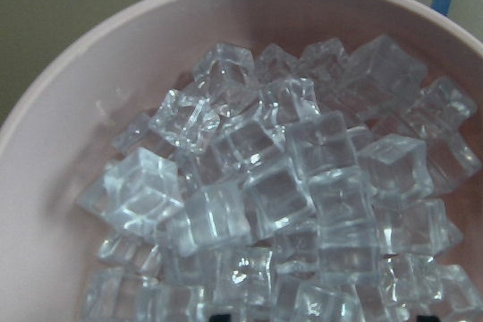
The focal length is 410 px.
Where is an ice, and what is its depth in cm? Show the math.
Location: (394, 160)
Edges: (386, 136), (410, 205)
Size in pixels = √((410 - 386)² + (205 - 136)²) = 73 px
Physical size ≈ 3.0 cm
Depth = focal length · physical size / size in pixels = 410 · 3.0 / 73 = 16.8 cm
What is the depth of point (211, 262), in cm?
17.0
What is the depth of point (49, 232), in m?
0.16
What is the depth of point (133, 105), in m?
0.18
